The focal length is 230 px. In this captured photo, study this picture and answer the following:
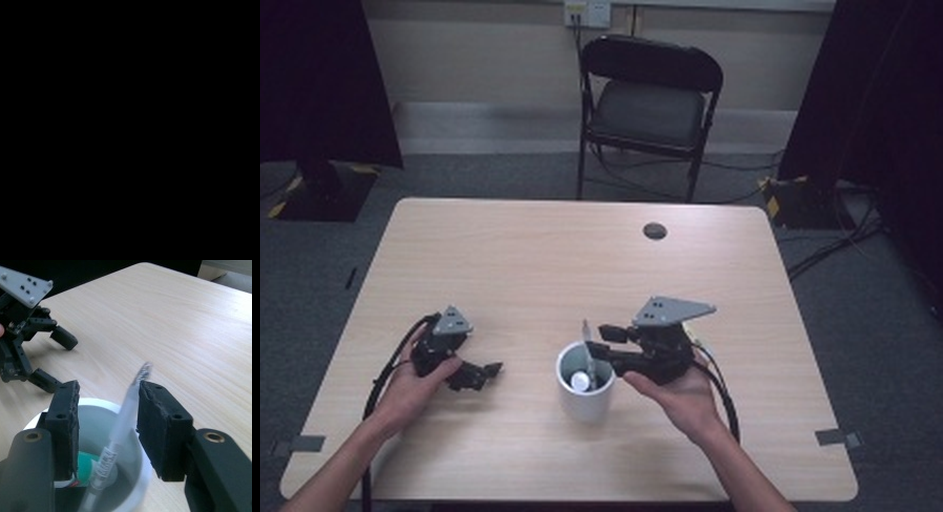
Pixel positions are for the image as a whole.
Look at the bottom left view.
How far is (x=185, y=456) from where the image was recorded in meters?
0.077

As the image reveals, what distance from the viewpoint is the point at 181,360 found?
1.116 feet

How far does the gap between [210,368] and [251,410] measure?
7.5 cm

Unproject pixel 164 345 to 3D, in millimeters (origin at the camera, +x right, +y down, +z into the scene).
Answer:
(57, -62, 366)

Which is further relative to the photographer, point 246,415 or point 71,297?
point 71,297

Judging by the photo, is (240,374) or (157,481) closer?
(157,481)

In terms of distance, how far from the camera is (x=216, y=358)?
343mm

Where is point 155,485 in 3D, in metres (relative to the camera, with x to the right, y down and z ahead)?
(0.027, 0.091, 0.216)

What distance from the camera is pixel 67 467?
74 millimetres

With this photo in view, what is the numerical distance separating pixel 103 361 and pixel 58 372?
0.069 meters

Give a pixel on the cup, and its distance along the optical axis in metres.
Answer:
[145,470], 0.128 metres

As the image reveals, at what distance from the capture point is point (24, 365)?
0.840ft

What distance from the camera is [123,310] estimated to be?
1.459ft

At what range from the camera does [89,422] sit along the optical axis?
17.2 centimetres

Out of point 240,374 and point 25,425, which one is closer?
point 25,425

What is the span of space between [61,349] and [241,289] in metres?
1.953

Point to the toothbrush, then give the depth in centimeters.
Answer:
(126, 412), 13.4 centimeters

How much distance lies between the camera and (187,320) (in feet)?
1.362

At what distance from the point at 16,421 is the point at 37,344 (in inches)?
6.36
